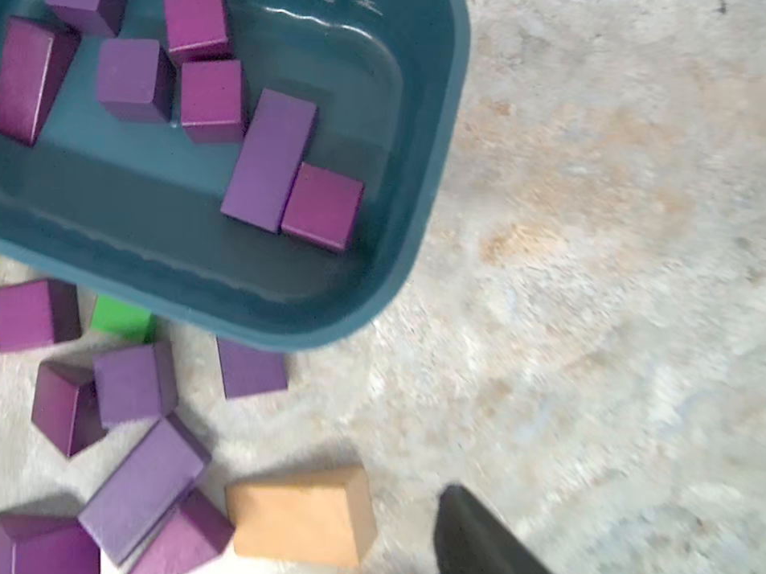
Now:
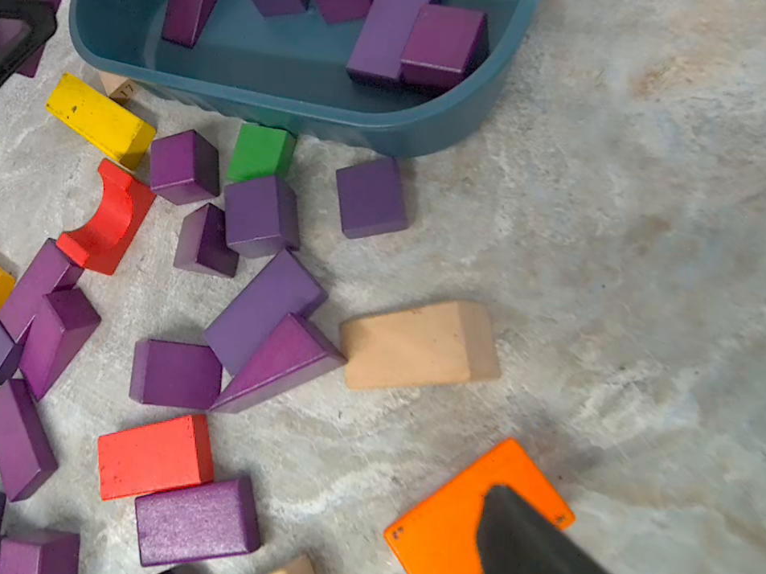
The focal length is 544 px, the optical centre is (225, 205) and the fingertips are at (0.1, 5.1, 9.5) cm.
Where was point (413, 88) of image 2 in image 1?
[290, 237]
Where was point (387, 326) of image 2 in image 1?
[274, 501]
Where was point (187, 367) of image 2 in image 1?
[61, 552]
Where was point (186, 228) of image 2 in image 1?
[44, 378]
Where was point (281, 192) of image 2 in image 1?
[158, 355]
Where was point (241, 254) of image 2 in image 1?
[114, 419]
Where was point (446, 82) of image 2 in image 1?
[326, 248]
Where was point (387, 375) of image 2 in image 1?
[276, 548]
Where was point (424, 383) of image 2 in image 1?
[314, 561]
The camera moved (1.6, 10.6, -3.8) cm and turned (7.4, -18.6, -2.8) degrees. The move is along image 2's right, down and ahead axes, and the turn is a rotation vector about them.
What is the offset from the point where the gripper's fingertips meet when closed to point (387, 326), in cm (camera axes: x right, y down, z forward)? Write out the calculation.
In image 1: (274, 501)
Lens distortion: small
With the camera's turn undone = (274, 501) rotated by (-7.4, 18.6, 2.8) degrees = (458, 639)
Parallax in y = 639 - 326 = 313 px
Pixels from centre = 639 - 205 = 434 px
Depth = (focal length · move down - pixels from centre · move ahead) / parallax = (544 · 10.6 - 434 · (-3.8)) / 313 = (5766.4 - (-1649.2)) / 313 = 7415.6 / 313 = 23.7 cm
Right of the camera ≈ 7.1 cm
Down from the camera ≈ 5.0 cm
From the fingertips = (right, down, depth) - fingertips = (7.1, 5.0, 23.7) - (0.1, 5.1, 9.5) = (7.0, -0.1, 14.2) cm
Would the fingertips close on that exact spot? no
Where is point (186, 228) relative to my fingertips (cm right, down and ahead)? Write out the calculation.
In image 1: (44, 378)
Lens distortion: small
With the camera's turn undone = (44, 378) rotated by (-7.4, 18.6, 2.8) degrees = (213, 442)
Parallax in y = 442 - 228 = 214 px
Pixels from centre = 442 - 205 = 237 px
Depth = (focal length · move down - pixels from centre · move ahead) / parallax = (544 · 10.6 - 237 · (-3.8)) / 214 = (5766.4 - (-900.6)) / 214 = 6667 / 214 = 31.2 cm
Right of the camera = (x - centre x) · depth / focal length = (186 - 225) · 31.2 / 544 = -2.2 cm
Down from the camera = (y - centre y) · depth / focal length = (228 - 205) · 31.2 / 544 = 1.3 cm
From the fingertips = (right, down, depth) - fingertips = (-2.2, 1.3, 31.2) - (0.1, 5.1, 9.5) = (-2.3, -3.8, 21.7) cm
Would the fingertips close on that exact spot? no
